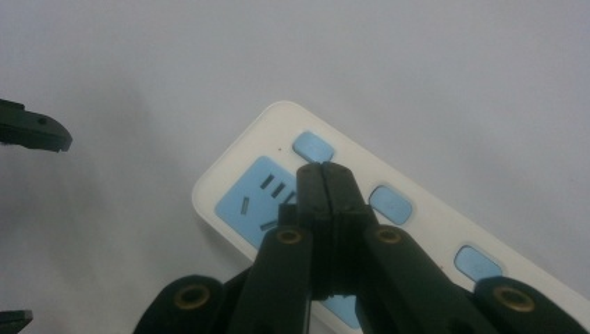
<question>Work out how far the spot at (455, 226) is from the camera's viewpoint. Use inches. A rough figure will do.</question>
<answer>5 in.</answer>
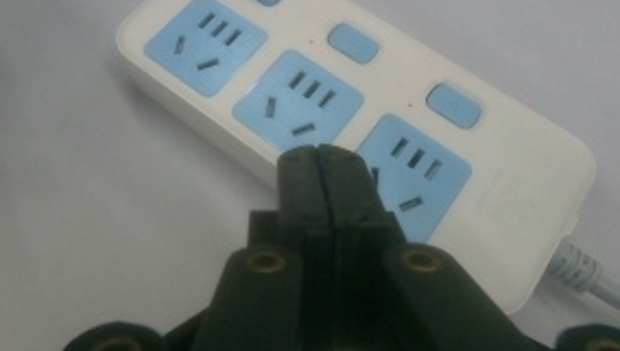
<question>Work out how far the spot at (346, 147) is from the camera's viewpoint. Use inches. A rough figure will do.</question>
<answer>6 in.</answer>
